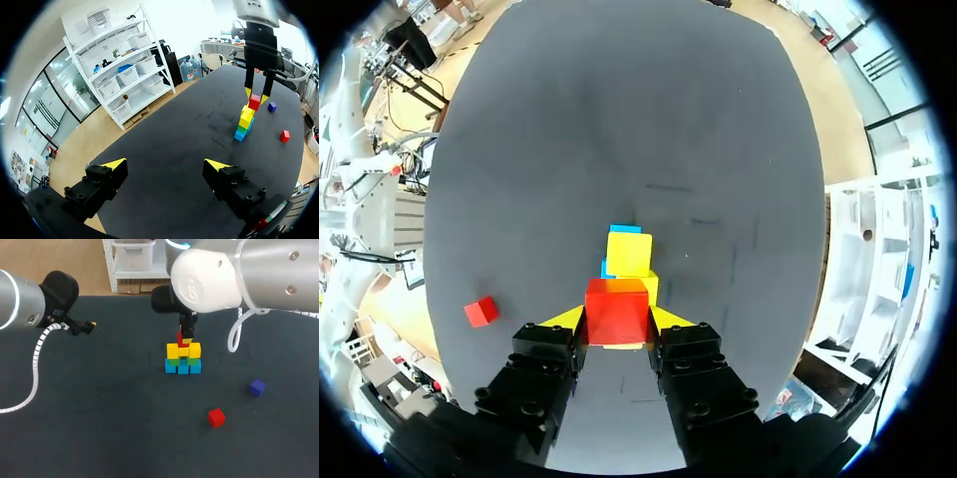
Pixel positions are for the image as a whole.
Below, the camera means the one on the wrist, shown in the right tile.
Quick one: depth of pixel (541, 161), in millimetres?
230 mm

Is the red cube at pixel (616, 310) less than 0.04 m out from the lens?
no

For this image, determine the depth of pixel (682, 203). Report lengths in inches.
9.3 in

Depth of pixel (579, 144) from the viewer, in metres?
0.231 m

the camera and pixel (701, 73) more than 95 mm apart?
yes

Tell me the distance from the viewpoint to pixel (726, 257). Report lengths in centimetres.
23.9 cm

